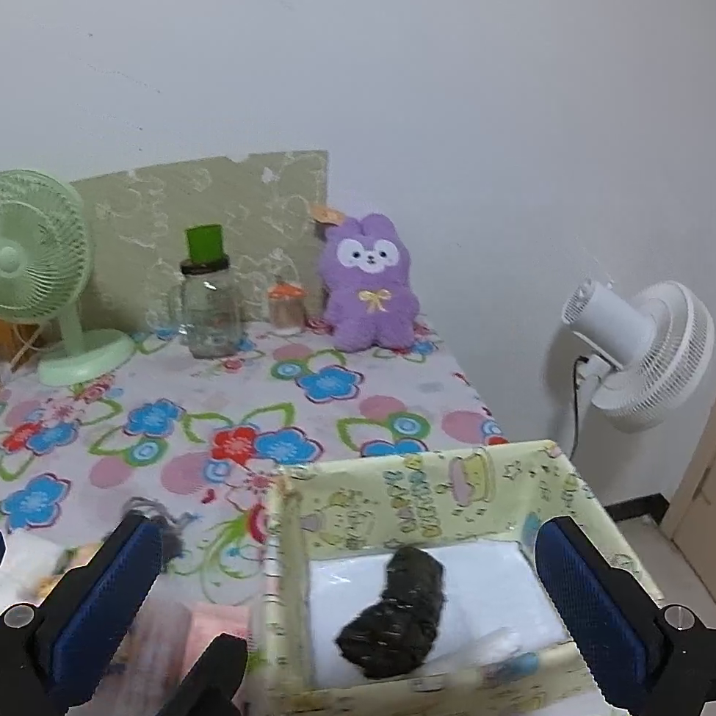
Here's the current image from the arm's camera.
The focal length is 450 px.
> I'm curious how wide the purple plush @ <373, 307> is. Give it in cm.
12.1 cm or so.
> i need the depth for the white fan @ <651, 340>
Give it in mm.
I'd estimate 641 mm.
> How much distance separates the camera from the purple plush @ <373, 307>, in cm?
63.0 cm, roughly.
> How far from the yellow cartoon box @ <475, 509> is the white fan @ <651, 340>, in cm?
Roughly 56.7 cm.
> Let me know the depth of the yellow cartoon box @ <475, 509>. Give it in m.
0.306 m or so.
